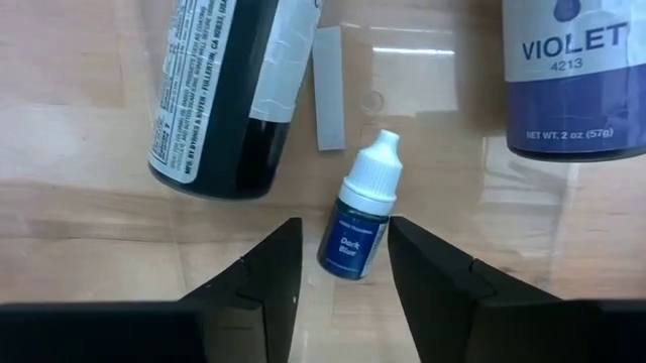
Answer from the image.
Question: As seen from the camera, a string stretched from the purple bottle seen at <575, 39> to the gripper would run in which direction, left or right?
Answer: left

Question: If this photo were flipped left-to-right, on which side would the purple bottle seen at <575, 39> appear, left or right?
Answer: left

